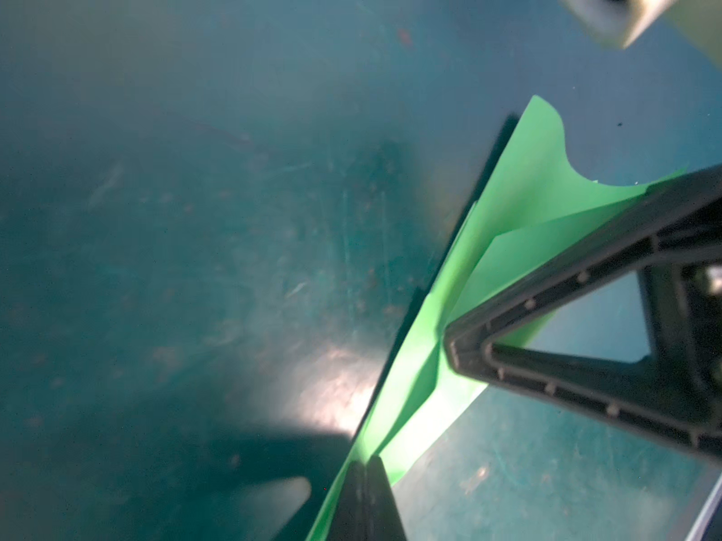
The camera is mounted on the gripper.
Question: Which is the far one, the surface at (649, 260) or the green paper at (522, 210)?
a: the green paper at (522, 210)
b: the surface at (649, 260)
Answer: a

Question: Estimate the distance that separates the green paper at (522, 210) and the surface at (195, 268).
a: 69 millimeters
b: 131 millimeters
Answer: b

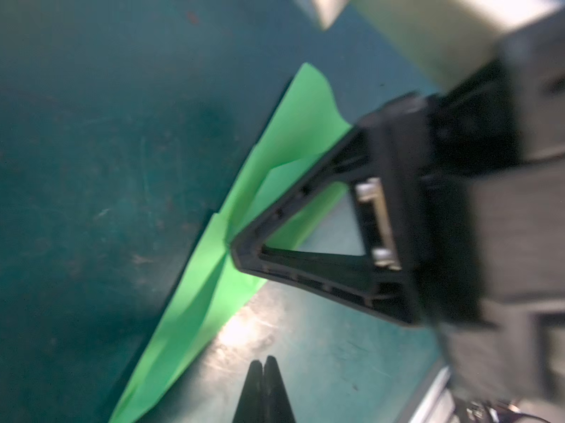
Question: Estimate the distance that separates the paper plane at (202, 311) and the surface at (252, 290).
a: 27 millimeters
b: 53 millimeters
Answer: a

